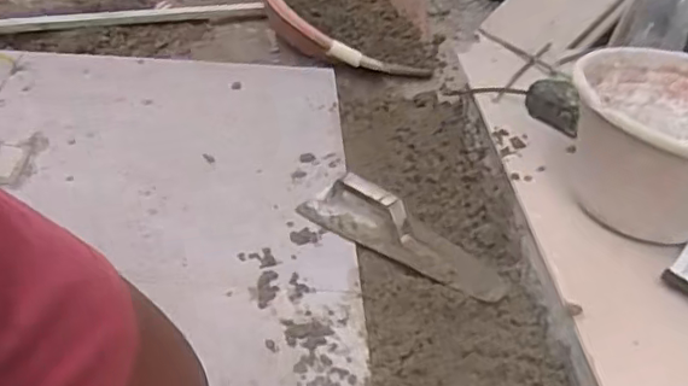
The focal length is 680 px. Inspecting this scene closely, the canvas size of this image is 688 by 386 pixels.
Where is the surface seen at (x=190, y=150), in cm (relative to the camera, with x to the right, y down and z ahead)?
(-23.9, -6.6, 102.9)

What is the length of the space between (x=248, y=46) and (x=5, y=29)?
1.607ft

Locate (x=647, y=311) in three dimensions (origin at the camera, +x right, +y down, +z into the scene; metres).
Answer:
(0.315, 0.126, 0.749)

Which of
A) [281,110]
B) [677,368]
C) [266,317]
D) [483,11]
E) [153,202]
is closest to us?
[677,368]

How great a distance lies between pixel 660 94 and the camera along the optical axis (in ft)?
2.99

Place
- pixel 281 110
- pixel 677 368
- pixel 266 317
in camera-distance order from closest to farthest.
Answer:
1. pixel 677 368
2. pixel 266 317
3. pixel 281 110

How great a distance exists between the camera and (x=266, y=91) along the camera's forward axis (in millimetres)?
1190

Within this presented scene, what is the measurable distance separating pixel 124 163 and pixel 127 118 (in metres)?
0.12

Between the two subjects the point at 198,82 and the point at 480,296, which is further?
the point at 198,82

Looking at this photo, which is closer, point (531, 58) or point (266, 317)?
point (266, 317)

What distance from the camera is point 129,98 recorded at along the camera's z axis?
3.681ft

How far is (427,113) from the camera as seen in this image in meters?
1.23

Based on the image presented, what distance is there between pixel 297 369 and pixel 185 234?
0.822ft

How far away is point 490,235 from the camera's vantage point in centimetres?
93.8

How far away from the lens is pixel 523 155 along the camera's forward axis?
0.95 metres

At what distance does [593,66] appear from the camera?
881mm

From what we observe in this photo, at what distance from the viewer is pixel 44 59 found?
1.17 metres

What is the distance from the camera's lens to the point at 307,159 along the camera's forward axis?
1047mm

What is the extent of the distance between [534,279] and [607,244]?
9.1 cm

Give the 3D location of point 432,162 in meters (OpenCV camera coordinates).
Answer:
(0.137, -0.048, 1.090)

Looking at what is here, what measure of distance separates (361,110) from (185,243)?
454 mm

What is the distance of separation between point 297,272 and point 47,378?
64.8 cm

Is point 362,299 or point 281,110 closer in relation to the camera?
point 362,299
